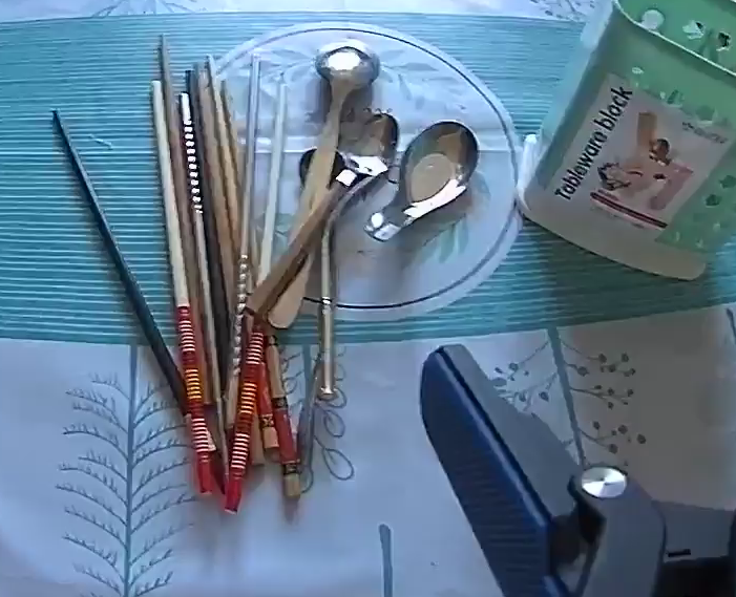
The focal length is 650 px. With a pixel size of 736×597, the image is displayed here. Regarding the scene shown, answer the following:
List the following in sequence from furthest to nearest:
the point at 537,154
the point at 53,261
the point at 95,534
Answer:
the point at 537,154 > the point at 53,261 > the point at 95,534

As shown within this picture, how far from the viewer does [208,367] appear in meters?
0.313

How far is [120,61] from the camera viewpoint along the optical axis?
0.391 m

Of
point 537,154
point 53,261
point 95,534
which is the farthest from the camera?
point 537,154

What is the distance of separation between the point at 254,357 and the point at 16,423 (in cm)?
12.5

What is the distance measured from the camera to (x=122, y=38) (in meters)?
0.401

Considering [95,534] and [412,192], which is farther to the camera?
[412,192]

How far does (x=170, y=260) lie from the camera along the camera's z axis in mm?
334

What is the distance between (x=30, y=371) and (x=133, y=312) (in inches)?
2.49

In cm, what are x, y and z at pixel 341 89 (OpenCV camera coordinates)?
(-1.5, -13.5, 40.4)

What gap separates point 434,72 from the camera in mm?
430

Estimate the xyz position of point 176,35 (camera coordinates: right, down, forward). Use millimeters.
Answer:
(-131, -184, 410)

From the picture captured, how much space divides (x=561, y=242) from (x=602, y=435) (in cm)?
12.0

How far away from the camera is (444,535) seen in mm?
300

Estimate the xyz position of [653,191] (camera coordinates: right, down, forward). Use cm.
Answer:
(16.6, -5.2, 34.0)

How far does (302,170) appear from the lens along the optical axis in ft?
1.224

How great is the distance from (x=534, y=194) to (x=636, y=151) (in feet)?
0.236

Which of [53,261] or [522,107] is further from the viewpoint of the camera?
[522,107]

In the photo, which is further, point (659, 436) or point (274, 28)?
point (274, 28)

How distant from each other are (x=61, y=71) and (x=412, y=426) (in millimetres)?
321

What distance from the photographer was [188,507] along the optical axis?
0.286 metres

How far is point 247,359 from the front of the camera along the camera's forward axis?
314 mm

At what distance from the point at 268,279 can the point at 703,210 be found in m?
0.254
